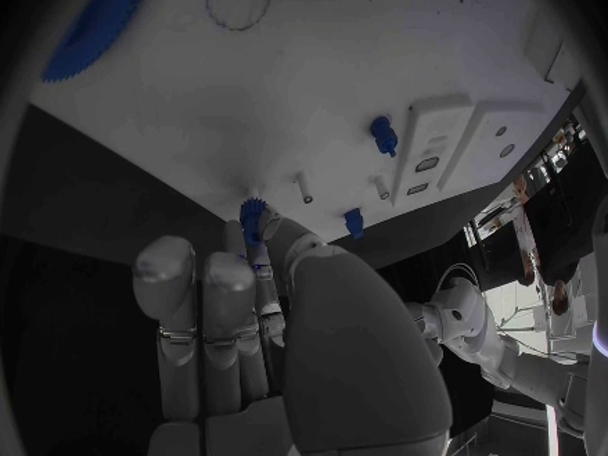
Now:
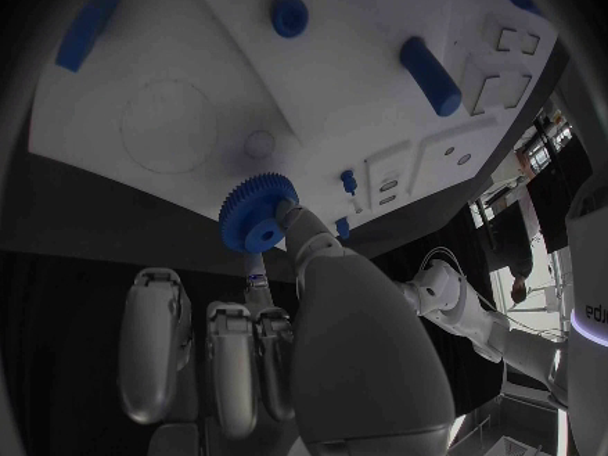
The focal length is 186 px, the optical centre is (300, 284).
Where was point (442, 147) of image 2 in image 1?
[497, 122]
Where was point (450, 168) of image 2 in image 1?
[491, 160]
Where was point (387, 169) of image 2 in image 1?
[435, 132]
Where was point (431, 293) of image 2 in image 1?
[457, 316]
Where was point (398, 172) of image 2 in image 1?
[444, 143]
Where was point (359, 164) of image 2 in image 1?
[401, 112]
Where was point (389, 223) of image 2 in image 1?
[404, 228]
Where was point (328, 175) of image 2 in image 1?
[356, 118]
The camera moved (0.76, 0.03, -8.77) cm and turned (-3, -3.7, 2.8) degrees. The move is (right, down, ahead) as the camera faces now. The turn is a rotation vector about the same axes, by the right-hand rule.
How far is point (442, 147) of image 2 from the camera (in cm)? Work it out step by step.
Same point in image 1: (497, 122)
Lens distortion: too large to triangulate
Depth ≈ 14.8 cm
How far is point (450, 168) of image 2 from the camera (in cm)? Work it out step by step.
Same point in image 1: (491, 160)
Lens distortion: too large to triangulate
Depth ≈ 19.1 cm
